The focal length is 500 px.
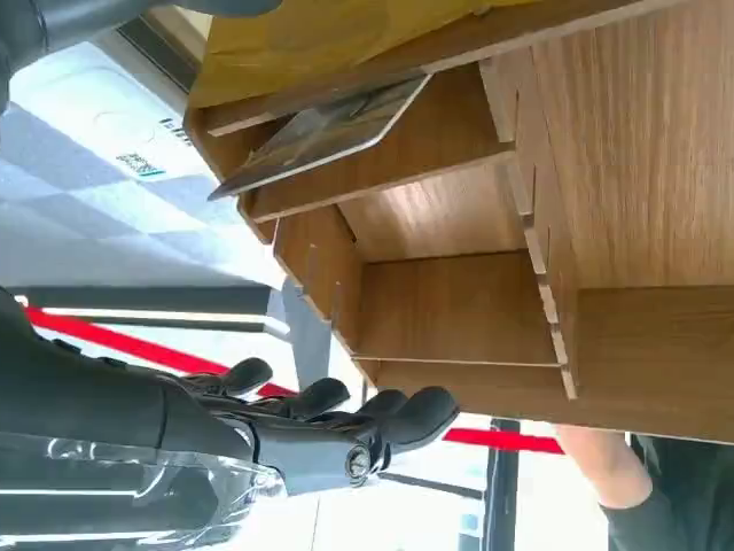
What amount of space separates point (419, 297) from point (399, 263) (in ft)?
0.072

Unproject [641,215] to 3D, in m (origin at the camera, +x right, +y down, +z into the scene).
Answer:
(0.101, -0.022, 0.193)

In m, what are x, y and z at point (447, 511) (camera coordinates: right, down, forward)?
(0.487, 1.445, 3.068)

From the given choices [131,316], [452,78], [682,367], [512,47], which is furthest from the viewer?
[131,316]

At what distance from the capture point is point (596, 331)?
0.222 meters

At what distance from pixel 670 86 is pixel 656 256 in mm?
73

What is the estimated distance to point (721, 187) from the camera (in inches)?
6.95

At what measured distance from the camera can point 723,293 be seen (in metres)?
0.206

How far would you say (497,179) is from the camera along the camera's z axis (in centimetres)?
19.9

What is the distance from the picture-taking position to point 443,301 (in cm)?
23.2

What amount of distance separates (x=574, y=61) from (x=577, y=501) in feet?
10.607

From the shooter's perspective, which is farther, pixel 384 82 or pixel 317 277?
pixel 317 277

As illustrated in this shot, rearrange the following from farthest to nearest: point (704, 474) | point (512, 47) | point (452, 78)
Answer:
point (704, 474)
point (452, 78)
point (512, 47)

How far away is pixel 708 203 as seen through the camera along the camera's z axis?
0.598ft

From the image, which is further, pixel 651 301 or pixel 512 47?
pixel 651 301

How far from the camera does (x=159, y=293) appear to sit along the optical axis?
3.570m

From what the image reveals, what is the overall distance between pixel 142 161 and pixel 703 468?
878 mm

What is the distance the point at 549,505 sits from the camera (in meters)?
2.917

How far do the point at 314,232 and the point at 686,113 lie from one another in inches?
5.53

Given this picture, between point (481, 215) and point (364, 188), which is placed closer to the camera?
point (364, 188)

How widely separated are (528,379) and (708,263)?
8.2 centimetres

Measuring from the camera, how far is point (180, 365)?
37.73 inches

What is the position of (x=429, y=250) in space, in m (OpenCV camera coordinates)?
(0.029, -0.012, 0.239)
